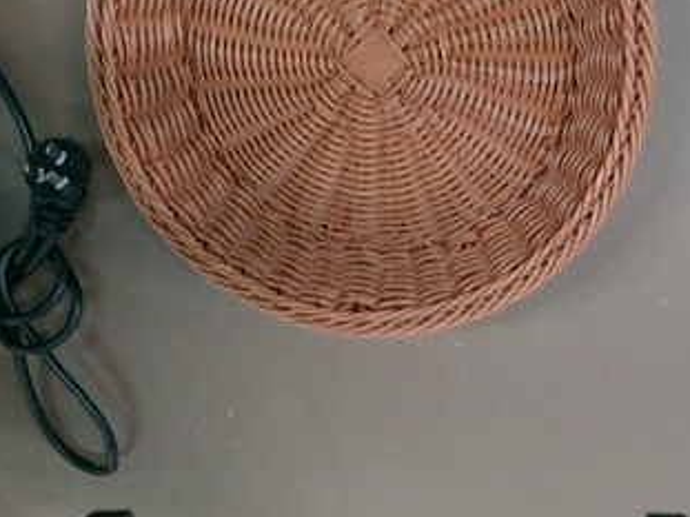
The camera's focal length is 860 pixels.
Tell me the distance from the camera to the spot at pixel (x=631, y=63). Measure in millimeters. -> approximately 409 millimetres
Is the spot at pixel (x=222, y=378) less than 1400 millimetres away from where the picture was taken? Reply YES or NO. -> YES
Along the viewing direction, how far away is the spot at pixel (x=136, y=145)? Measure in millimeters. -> approximately 483 millimetres
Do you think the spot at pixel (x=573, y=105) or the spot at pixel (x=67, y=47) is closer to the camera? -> the spot at pixel (x=573, y=105)
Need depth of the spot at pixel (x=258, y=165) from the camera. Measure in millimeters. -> approximately 512 millimetres
